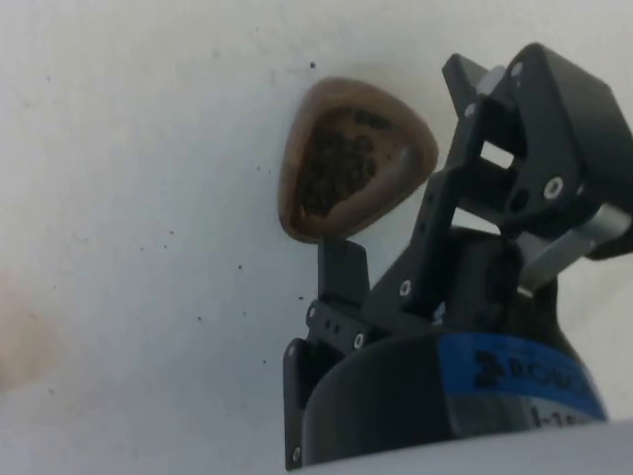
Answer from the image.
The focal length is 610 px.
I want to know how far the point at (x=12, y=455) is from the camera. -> approximately 466 mm
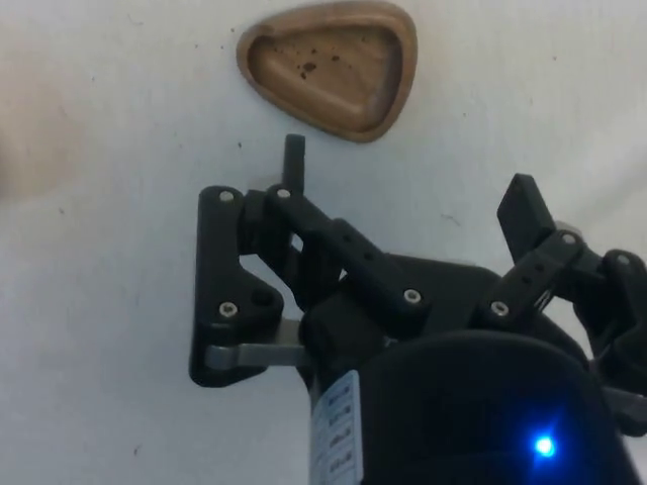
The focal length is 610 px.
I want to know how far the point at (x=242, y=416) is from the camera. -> approximately 523 mm
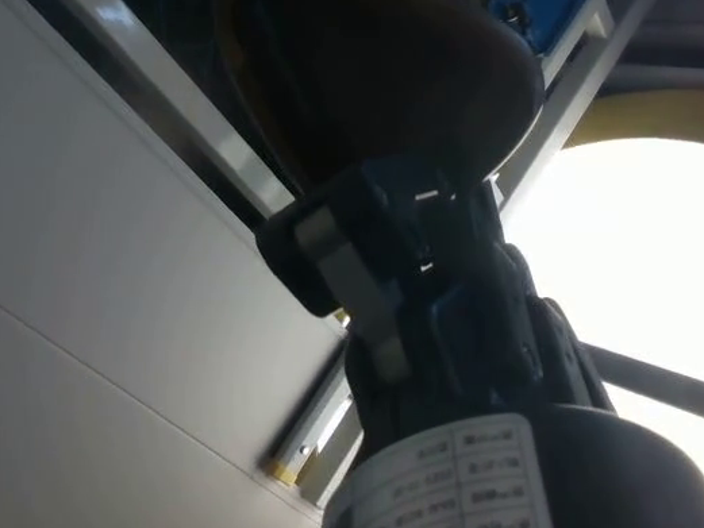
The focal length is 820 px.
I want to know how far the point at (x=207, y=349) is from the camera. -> approximately 1719 mm
